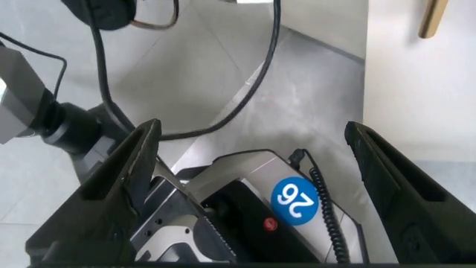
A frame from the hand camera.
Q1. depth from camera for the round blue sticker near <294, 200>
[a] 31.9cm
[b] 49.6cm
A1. b

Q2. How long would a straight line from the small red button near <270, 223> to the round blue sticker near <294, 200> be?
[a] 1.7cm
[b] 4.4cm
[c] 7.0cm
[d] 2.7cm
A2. c

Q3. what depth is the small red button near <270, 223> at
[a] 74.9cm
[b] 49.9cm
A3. b

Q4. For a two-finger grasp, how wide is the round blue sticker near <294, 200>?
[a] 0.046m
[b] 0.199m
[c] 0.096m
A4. c

